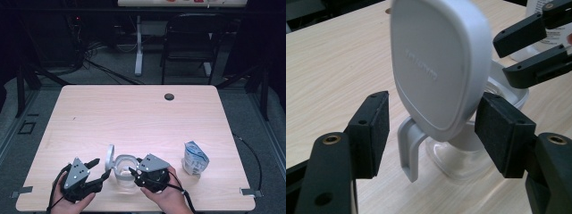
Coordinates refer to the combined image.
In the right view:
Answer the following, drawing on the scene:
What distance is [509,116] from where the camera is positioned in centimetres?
8.0

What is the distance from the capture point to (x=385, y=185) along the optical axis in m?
0.208

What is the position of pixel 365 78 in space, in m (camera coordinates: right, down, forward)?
(-0.110, -0.050, 0.330)

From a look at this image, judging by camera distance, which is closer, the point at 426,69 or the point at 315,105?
the point at 426,69

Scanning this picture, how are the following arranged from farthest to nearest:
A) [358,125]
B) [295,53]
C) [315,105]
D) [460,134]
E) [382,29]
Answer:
[382,29] > [295,53] > [315,105] > [460,134] > [358,125]

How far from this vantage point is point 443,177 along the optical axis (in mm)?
213

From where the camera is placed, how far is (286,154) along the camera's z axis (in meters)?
0.233

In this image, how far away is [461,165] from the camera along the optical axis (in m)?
0.223

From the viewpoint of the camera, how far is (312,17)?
1453 millimetres

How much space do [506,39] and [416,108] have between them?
100mm

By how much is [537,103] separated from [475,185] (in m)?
0.157

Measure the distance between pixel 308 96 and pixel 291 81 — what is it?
0.061 metres

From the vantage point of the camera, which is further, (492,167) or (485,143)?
(492,167)

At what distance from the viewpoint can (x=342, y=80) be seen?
1.074 ft

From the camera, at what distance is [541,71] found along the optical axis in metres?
0.139

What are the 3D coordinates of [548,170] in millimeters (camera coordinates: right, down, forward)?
(38, 20, 63)
